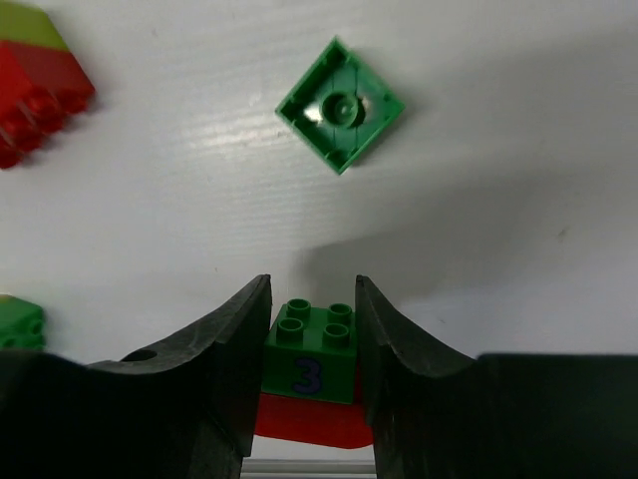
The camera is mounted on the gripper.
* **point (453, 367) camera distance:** 6.7 cm
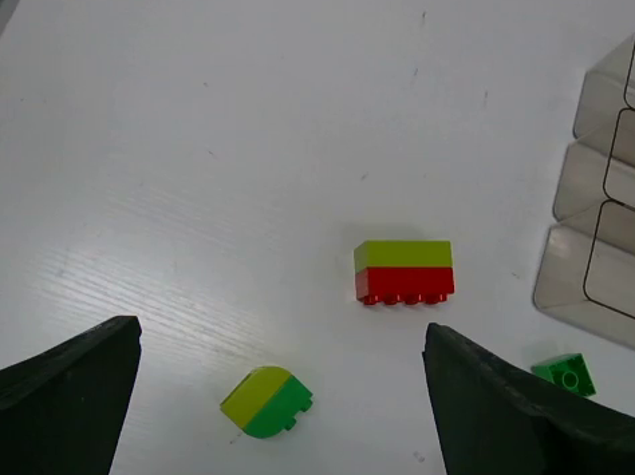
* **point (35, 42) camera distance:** 38.8 cm
